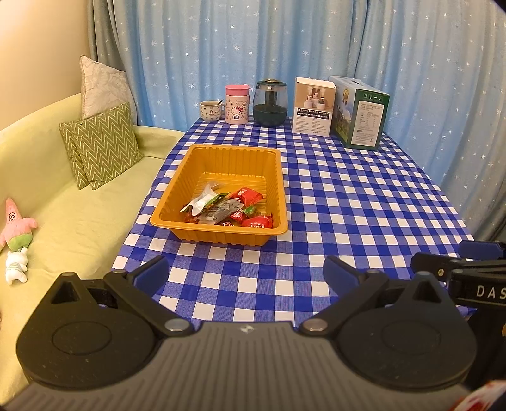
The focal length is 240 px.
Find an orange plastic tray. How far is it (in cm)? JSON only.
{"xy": [253, 167], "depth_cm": 55.2}
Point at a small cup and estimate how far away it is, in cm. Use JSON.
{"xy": [209, 109], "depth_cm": 80.9}
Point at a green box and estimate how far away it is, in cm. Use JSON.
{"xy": [360, 106], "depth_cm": 61.6}
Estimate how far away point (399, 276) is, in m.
0.337
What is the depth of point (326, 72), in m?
0.803
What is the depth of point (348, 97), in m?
0.648
